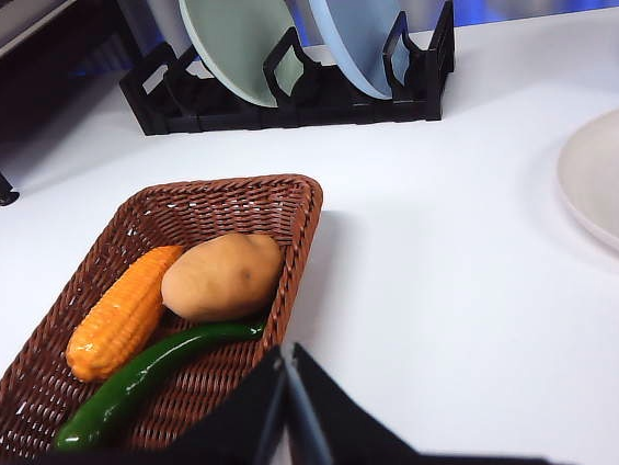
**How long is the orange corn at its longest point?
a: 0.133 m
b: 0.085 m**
a

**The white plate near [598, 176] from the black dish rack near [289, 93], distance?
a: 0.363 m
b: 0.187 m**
a

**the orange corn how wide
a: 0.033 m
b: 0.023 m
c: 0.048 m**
c

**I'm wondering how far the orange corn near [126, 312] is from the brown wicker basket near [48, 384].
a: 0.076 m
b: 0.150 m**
a

